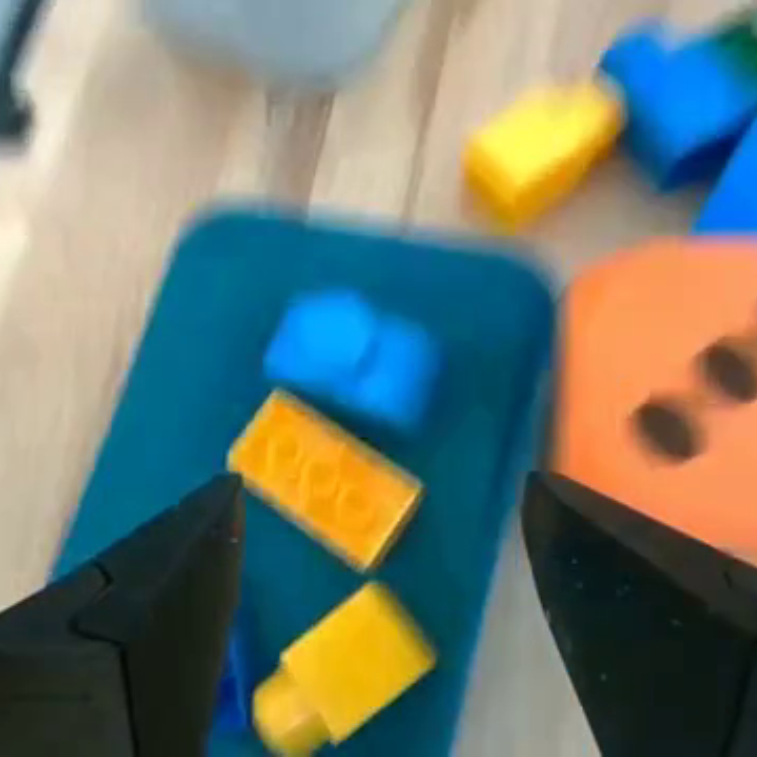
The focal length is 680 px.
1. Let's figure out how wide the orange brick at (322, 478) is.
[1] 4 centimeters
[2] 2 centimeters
1
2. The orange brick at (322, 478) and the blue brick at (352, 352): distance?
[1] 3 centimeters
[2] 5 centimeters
2
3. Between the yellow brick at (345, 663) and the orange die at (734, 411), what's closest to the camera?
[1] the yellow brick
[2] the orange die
2
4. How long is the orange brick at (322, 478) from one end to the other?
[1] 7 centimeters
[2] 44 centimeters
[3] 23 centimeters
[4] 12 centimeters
1
